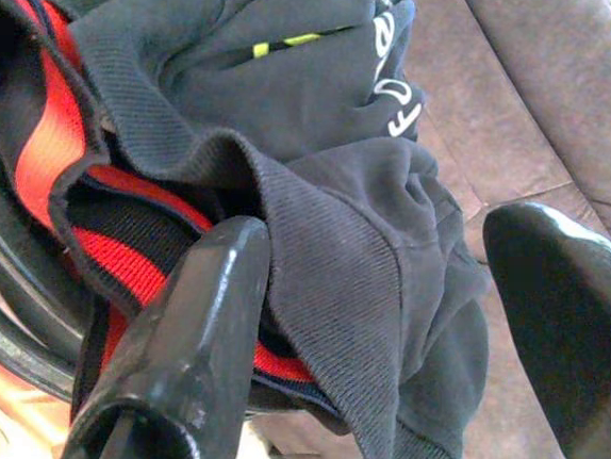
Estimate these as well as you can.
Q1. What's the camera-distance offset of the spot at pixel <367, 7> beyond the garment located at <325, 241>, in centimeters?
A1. 9.6

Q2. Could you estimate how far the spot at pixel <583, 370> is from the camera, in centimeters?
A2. 6.8

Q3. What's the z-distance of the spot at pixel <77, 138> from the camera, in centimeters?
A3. 8.7

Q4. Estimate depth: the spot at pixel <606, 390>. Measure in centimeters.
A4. 6.3

